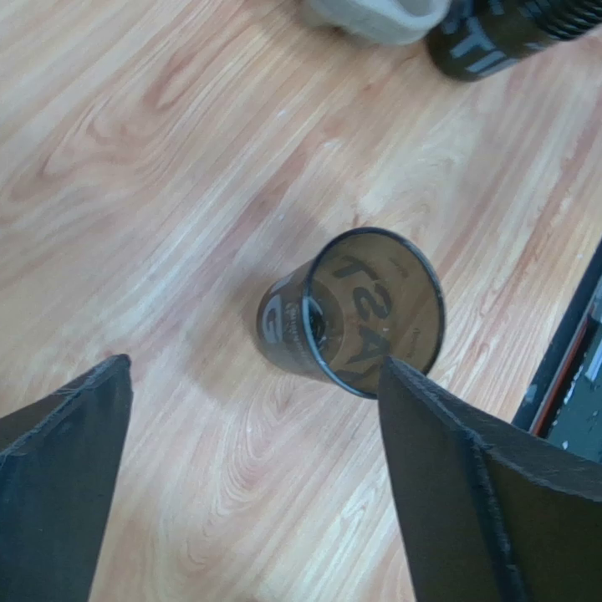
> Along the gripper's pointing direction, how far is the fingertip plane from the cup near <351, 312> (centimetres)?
14.6
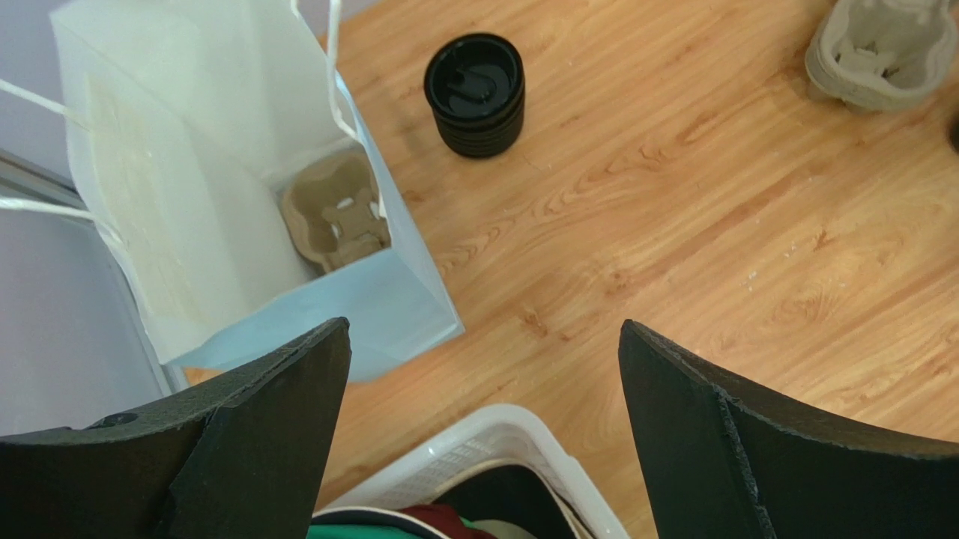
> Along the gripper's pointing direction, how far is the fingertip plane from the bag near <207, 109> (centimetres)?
25.1
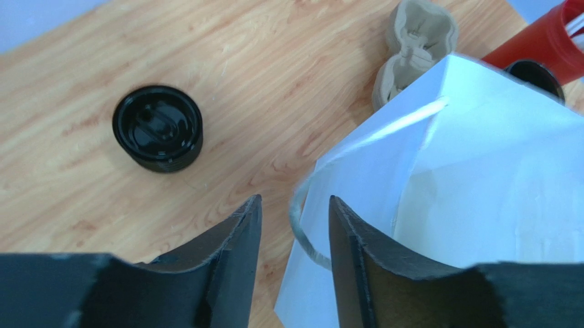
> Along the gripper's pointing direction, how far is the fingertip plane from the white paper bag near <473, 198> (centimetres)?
7.3
